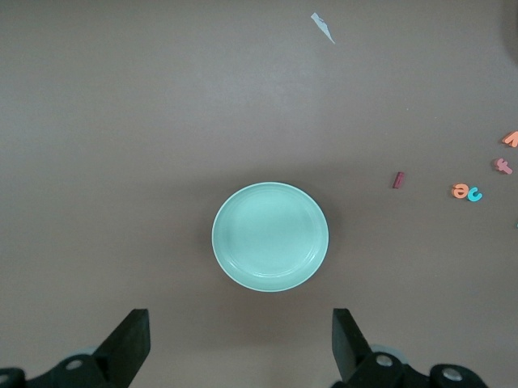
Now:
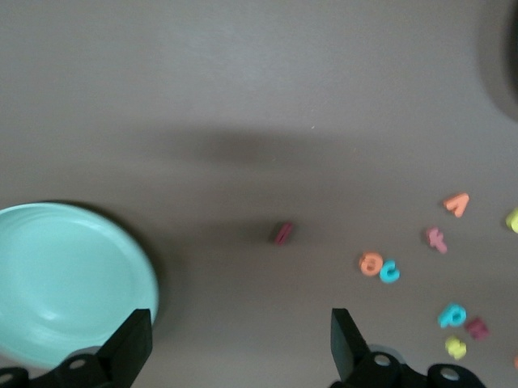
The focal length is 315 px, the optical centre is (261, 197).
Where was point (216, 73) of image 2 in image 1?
[346, 90]
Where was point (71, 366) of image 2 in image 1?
on the gripper
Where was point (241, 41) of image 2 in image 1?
[358, 69]
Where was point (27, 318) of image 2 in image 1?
[247, 263]
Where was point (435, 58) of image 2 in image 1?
[476, 52]
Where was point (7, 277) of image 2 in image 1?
[235, 237]
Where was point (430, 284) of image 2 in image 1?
[505, 198]
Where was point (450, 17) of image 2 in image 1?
[480, 26]
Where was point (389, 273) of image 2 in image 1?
[474, 194]
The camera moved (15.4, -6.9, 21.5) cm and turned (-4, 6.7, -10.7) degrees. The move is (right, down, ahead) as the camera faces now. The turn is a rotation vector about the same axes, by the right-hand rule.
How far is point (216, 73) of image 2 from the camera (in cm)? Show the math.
In image 1: (346, 90)
Lens distortion: small
Corrected for the turn = (346, 90) rotated by (4, -6.7, 10.7) degrees = (329, 83)
Parallax in x = 329 - 216 = 113 px
Pixels from centre = 329 - 261 = 68 px
Depth = (focal length · move right - pixels from centre · move ahead) / parallax = (315 · 15.4 - 68 · 21.5) / 113 = (4851 - 1462) / 113 = 3389 / 113 = 30.0 cm
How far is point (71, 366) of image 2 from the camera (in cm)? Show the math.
In image 1: it moves with the camera, so can't triangulate
Depth by eye ≈ 10.2 cm
